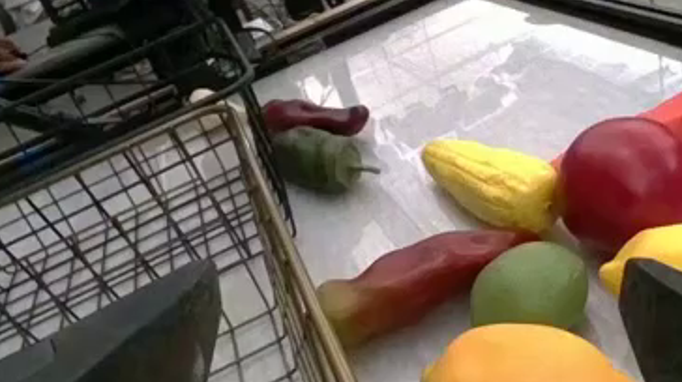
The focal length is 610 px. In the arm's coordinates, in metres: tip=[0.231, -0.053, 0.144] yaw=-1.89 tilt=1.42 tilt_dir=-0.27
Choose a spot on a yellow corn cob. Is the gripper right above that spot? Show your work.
Yellow corn cob: at (497, 180)
Going straight down, the gripper lands: below the image
Error right in the image ≈ 0.035 m
Error up in the image ≈ 0.214 m
Image right, in the arm's axes = (cos(yaw), sin(yaw)) = (cos(-1.89), sin(-1.89)) = (-0.314, -0.949)
Image up, in the arm's axes = (-sin(yaw), cos(yaw)) = (0.949, -0.314)
Move = error right × image right + error up × image up = 0.035 × (-0.314, -0.949) + 0.214 × (0.949, -0.314) = (0.192, -0.100) m
Target = tip + move = (0.231, -0.053) + (0.192, -0.100) = (0.423, -0.153) m
Length of the move = √(0.192² + (-0.100)²) = 0.216 m
Lined up (within 0.02 m)? 0.216 ≥ 0.02, so no
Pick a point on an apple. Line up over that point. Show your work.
Apple: at (634, 182)
Going straight down, the gripper lands: below the image
Error right in the image ≈ 0.094 m
Error up in the image ≈ 0.166 m
Image right, in the arm's axes = (cos(yaw), sin(yaw)) = (cos(-1.89), sin(-1.89)) = (-0.314, -0.949)
Image up, in the arm's axes = (-sin(yaw), cos(yaw)) = (0.949, -0.314)
Move = error right × image right + error up × image up = 0.094 × (-0.314, -0.949) + 0.166 × (0.949, -0.314) = (0.128, -0.141) m
Target = tip + move = (0.231, -0.053) + (0.128, -0.141) = (0.359, -0.194) m
Length of the move = √(0.128² + (-0.141)²) = 0.190 m
Lined up before the move (within 0.02 m)? 0.190 ≥ 0.02, so no
